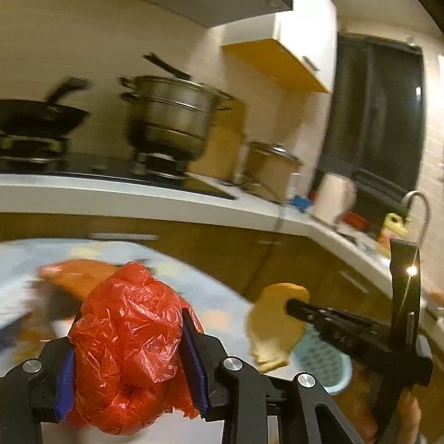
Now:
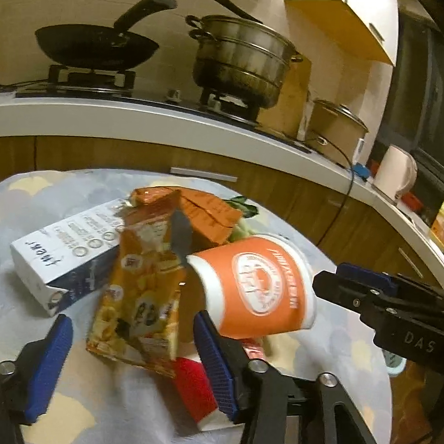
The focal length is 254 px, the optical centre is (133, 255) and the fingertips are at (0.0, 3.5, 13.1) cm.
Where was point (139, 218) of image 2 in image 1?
[44, 289]
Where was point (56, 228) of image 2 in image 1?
out of view
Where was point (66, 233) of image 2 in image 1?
out of view
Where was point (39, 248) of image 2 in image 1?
out of view
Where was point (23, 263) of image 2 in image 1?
out of view
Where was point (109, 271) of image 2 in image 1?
[20, 331]
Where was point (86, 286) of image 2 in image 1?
[4, 342]
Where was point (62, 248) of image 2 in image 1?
out of view
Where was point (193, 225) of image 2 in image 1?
[77, 295]
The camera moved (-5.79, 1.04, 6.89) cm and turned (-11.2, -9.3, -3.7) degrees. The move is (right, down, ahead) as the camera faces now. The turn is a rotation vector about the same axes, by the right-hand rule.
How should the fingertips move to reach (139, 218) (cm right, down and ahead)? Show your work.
In image 1: (44, 289)
Lens distortion: too large to triangulate
Depth ≈ 16.9 cm
Right of the camera = (x − centre x) × depth / focal length = (139 − 133) × 16.9 / 254 = 0.4 cm
Down from the camera = (y − centre y) × depth / focal length = (218 − 255) × 16.9 / 254 = -2.5 cm
From the fingertips = (right, down, depth) − fingertips = (0.4, -2.5, 16.9) − (0.0, 3.5, 13.1) = (0.4, -6.0, 3.8) cm
Between the fingers? no
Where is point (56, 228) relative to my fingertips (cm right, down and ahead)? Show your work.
In image 1: out of view, so can't triangulate
Depth ≈ 20.1 cm
Right of the camera ≈ -6.3 cm
Down from the camera ≈ -2.2 cm
From the fingertips = (right, down, depth) − fingertips = (-6.3, -2.2, 20.1) − (0.0, 3.5, 13.1) = (-6.3, -5.7, 7.0) cm
Between the fingers? no
